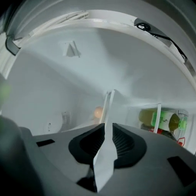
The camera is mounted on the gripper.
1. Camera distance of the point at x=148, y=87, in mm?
96 millimeters
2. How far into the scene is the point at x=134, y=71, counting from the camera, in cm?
7.4 centimeters
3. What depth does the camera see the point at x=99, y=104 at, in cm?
43.0 centimeters
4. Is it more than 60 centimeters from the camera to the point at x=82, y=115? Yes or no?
No
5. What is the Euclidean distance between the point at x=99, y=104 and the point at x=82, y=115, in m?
0.150 meters
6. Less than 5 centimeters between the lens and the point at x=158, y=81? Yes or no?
No
